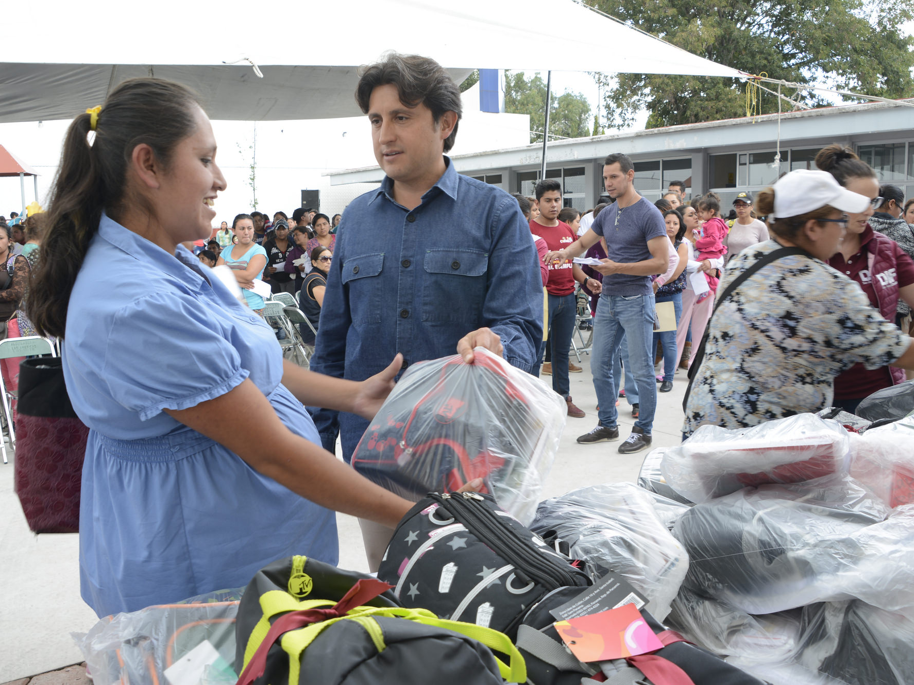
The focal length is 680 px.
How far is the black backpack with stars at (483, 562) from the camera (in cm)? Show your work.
Edges: (377, 574), (590, 584)
Real span ≈ 34.7 cm
Apparent span = √((590 - 377)² + (584 - 574)²) = 213 px
Distance = focal length × real span / apparent span = 680 × 34.7 / 213 = 110.8 cm
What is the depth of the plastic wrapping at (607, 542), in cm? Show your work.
Edges: (539, 503), (674, 598)
Real span ≈ 32.3 cm
Apparent span = √((674 - 539)² + (598 - 503)²) = 165 px
Distance = focal length × real span / apparent span = 680 × 32.3 / 165 = 133.1 cm
